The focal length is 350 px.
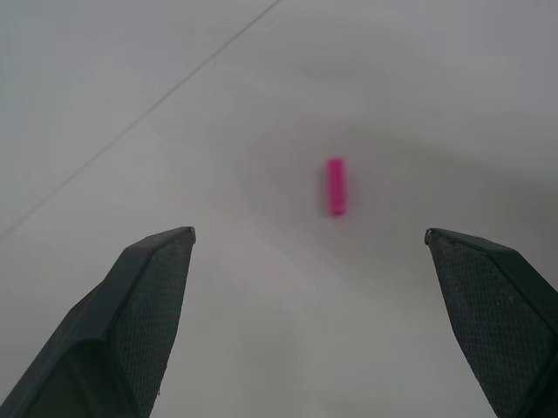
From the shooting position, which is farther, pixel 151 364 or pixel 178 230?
pixel 178 230

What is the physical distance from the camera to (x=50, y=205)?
23.0 centimetres

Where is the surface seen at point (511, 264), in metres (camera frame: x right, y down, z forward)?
(0.048, 0.011, 0.071)

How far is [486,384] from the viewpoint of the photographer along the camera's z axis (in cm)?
7.3

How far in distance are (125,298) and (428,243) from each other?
85 millimetres

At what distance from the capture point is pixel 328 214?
19.3 centimetres

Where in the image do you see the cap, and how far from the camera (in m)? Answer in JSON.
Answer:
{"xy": [336, 185], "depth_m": 0.199}

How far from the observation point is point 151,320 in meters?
0.070

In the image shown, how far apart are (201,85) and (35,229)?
0.151 metres

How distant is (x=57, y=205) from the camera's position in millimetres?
230

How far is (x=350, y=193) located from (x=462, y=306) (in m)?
0.117

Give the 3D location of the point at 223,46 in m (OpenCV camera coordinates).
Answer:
(-0.043, -0.126, 0.263)

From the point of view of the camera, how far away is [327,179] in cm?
20.2

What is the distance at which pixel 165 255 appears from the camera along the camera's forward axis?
3.16 inches

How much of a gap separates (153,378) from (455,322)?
0.238 ft

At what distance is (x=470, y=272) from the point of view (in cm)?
7.9

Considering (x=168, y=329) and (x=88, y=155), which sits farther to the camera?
(x=88, y=155)

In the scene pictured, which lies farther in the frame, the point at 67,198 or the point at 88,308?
the point at 67,198
